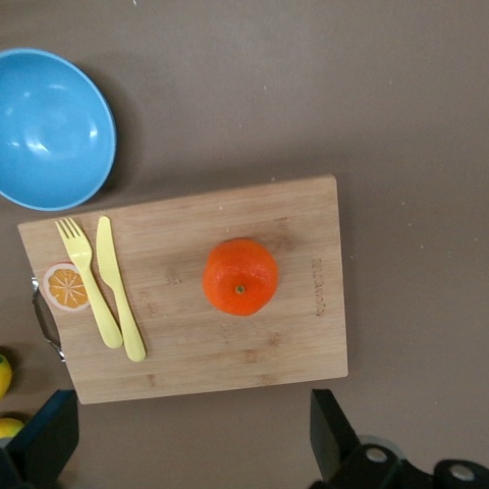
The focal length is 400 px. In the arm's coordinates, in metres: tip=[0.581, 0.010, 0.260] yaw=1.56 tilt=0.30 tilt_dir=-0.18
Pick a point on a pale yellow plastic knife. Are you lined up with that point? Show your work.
Pale yellow plastic knife: pixel (107, 257)
Spot straight below the gripper: (221, 216)
Gap right in the image ≈ -0.123 m
Gap up in the image ≈ -0.043 m
Image right, in the arm's axes = (cos(yaw), sin(yaw)) = (cos(1.56), sin(1.56)) = (0.011, 1.000)
Image up, in the arm's axes = (-sin(yaw), cos(yaw)) = (-1.000, 0.011)
Move = gap right × image right + gap up × image up = -0.123 × (0.011, 1.000) + (-0.043) × (-1.000, 0.011) = (0.042, -0.123) m
New position = tip + move = (0.581, 0.010) + (0.042, -0.123) = (0.623, -0.113) m
Distance to move = √(0.042² + (-0.123)²) = 0.130 m
Lined up (within 0.02 m)? 0.130 ≥ 0.02, so no
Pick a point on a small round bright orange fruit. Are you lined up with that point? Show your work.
Small round bright orange fruit: pixel (240, 274)
Spot straight below the gripper: (221, 216)
Gap right in the image ≈ 0.019 m
Gap up in the image ≈ -0.038 m
Image right, in the arm's axes = (cos(yaw), sin(yaw)) = (cos(1.56), sin(1.56)) = (0.011, 1.000)
Image up, in the arm's axes = (-sin(yaw), cos(yaw)) = (-1.000, 0.011)
Move = gap right × image right + gap up × image up = 0.019 × (0.011, 1.000) + (-0.038) × (-1.000, 0.011) = (0.038, 0.019) m
New position = tip + move = (0.581, 0.010) + (0.038, 0.019) = (0.619, 0.029) m
Distance to move = √(0.038² + 0.019²) = 0.042 m
Lined up (within 0.02 m)? 0.042 ≥ 0.02, so no
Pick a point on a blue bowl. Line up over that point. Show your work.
Blue bowl: pixel (37, 124)
Spot straight below the gripper: (221, 216)
Gap right in the image ≈ -0.175 m
Gap up in the image ≈ 0.093 m
Image right, in the arm's axes = (cos(yaw), sin(yaw)) = (cos(1.56), sin(1.56)) = (0.011, 1.000)
Image up, in the arm's axes = (-sin(yaw), cos(yaw)) = (-1.000, 0.011)
Move = gap right × image right + gap up × image up = -0.175 × (0.011, 1.000) + 0.093 × (-1.000, 0.011) = (-0.095, -0.174) m
New position = tip + move = (0.581, 0.010) + (-0.095, -0.174) = (0.486, -0.164) m
Distance to move = √((-0.095)² + (-0.174)²) = 0.198 m
Lined up already (within 0.02 m)? 0.198 ≥ 0.02, so no
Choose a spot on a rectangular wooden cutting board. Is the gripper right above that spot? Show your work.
Rectangular wooden cutting board: pixel (204, 348)
Spot straight below the gripper: (221, 216)
Gap right in the image ≈ -0.023 m
Gap up in the image ≈ -0.158 m
Image right, in the arm's axes = (cos(yaw), sin(yaw)) = (cos(1.56), sin(1.56)) = (0.011, 1.000)
Image up, in the arm's axes = (-sin(yaw), cos(yaw)) = (-1.000, 0.011)
Move = gap right × image right + gap up × image up = -0.023 × (0.011, 1.000) + (-0.158) × (-1.000, 0.011) = (0.158, -0.025) m
New position = tip + move = (0.581, 0.010) + (0.158, -0.025) = (0.739, -0.015) m
Distance to move = √(0.158² + (-0.025)²) = 0.160 m
Lined up (within 0.02 m)? 0.160 ≥ 0.02, so no
